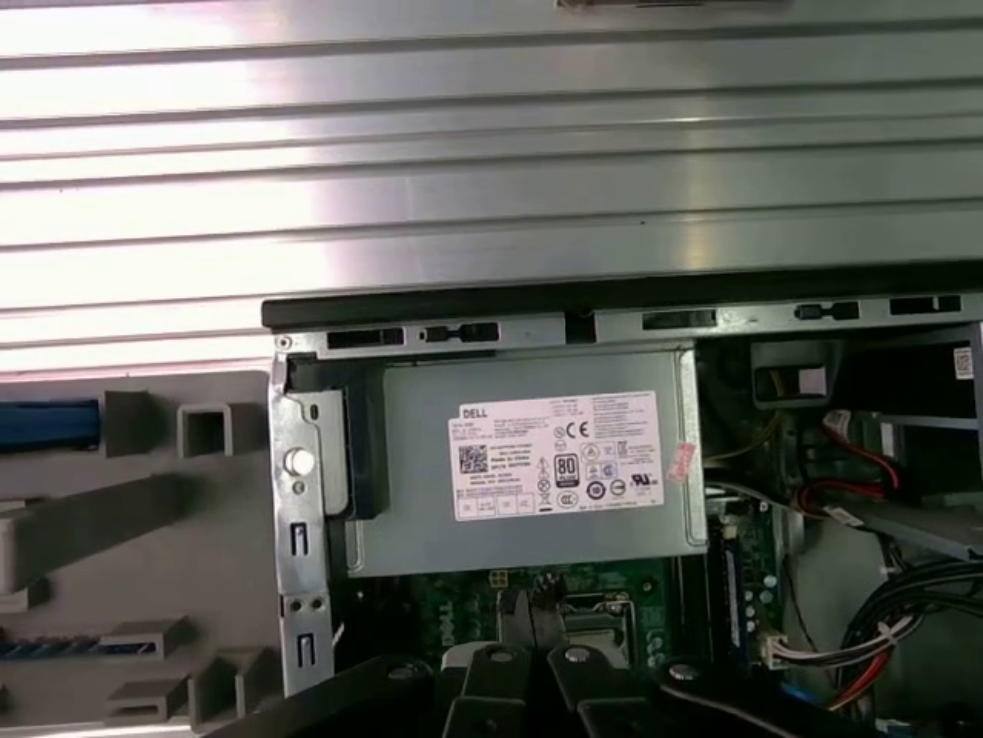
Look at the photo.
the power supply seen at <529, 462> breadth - 8 centimetres
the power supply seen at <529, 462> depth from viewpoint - 22 centimetres
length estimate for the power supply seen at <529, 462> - 11 centimetres
